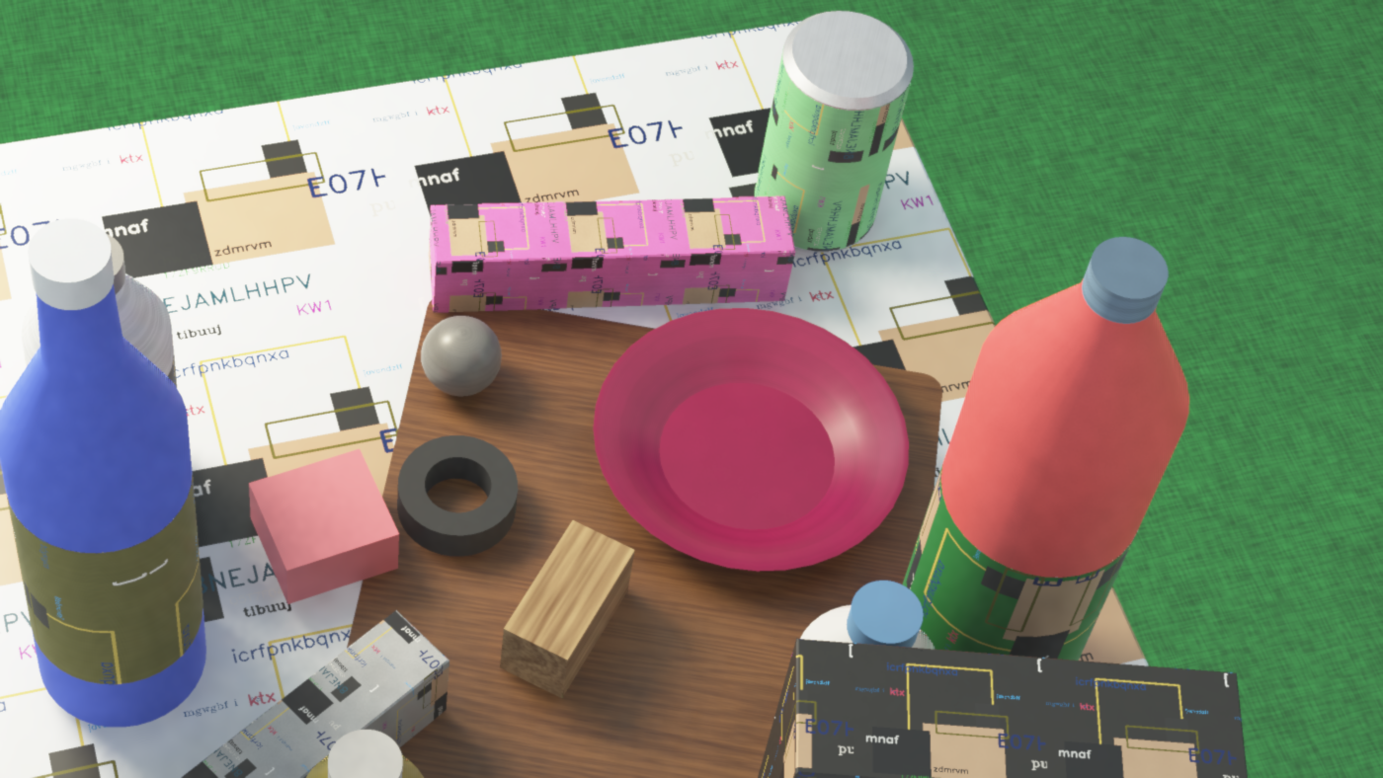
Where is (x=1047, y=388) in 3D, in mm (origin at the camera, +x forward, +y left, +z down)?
(1047, -140, 0)

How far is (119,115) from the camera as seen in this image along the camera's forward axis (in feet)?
8.187

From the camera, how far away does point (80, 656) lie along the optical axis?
1153mm

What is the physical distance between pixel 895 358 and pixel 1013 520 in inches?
11.32

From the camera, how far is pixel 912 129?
8.505 feet

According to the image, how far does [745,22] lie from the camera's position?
8.699ft

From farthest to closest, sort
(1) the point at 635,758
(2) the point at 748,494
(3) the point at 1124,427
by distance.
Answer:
(2) the point at 748,494 → (1) the point at 635,758 → (3) the point at 1124,427

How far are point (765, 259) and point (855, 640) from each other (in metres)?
0.308

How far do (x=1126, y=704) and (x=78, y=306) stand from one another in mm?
422

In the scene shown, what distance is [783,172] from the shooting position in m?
1.366

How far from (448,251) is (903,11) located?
56.37 inches

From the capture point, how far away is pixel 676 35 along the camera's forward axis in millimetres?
2631

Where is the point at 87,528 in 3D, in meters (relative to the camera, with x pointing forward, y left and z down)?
(1.067, 0.242, 0.056)

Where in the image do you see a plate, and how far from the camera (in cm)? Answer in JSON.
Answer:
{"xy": [751, 439], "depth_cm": 132.8}

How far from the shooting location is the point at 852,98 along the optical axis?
1309mm

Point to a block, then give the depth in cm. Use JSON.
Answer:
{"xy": [324, 525], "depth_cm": 124.1}

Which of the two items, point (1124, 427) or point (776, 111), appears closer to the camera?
point (1124, 427)

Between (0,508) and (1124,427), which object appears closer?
(1124,427)

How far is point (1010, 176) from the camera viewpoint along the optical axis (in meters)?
2.571
